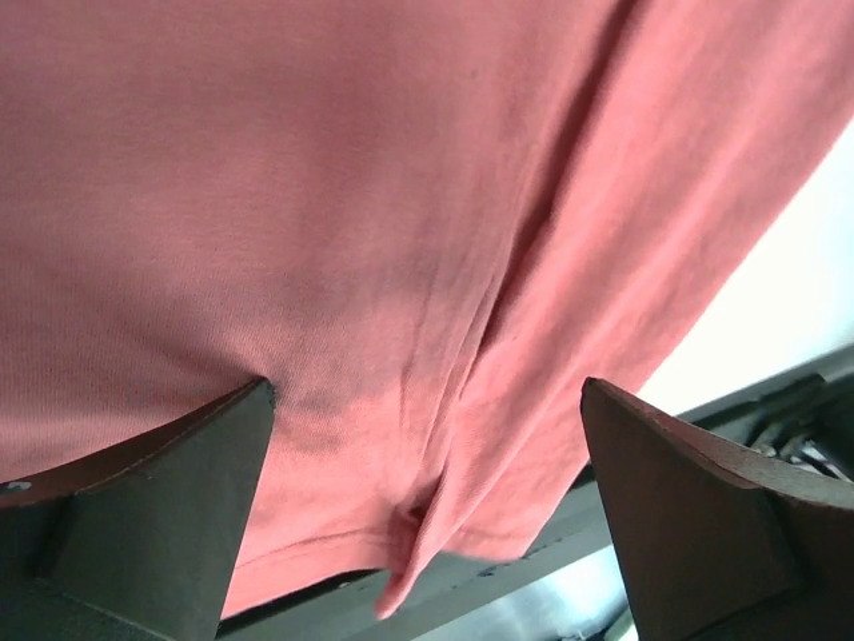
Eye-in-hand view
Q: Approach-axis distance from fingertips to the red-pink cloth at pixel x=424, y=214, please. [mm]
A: 11 mm
